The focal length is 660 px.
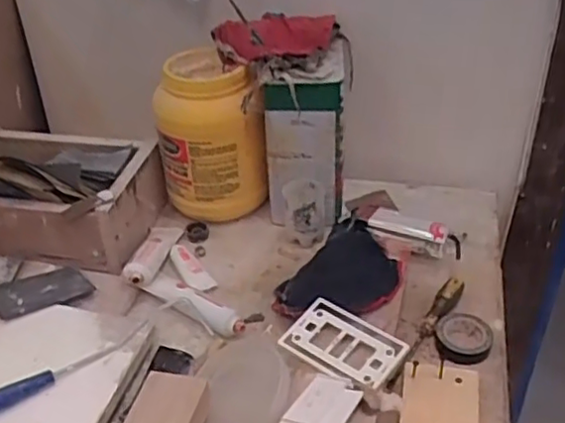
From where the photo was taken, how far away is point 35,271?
87.3 centimetres

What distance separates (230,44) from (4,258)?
0.428 metres

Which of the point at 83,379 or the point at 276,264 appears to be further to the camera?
the point at 276,264

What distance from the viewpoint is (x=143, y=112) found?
3.635ft

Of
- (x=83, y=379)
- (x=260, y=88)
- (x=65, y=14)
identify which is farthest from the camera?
(x=65, y=14)

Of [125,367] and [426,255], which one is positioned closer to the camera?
[125,367]

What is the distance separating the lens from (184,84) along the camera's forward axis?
0.897 m

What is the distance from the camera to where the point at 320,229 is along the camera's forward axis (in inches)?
35.84

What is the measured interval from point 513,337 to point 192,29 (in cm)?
82.8

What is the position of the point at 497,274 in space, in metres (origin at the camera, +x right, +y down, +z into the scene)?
(0.294, 0.087, 0.901)

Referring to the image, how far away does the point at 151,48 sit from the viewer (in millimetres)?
1020

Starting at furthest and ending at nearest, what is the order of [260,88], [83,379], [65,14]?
[65,14] → [260,88] → [83,379]

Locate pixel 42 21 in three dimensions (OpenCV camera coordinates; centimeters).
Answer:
(-37.8, -29.9, 104.1)

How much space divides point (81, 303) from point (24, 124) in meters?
0.442

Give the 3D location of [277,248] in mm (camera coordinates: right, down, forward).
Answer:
(-8, 53, 941)

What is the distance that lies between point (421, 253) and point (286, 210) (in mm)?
197

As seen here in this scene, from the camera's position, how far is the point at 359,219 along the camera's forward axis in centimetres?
89.1

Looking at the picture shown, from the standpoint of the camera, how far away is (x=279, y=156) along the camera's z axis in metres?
0.922

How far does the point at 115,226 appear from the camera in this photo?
0.865 meters

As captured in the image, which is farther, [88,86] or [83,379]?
[88,86]

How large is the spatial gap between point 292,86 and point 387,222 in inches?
8.64

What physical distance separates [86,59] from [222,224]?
0.355 meters

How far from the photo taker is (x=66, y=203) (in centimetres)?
86.7
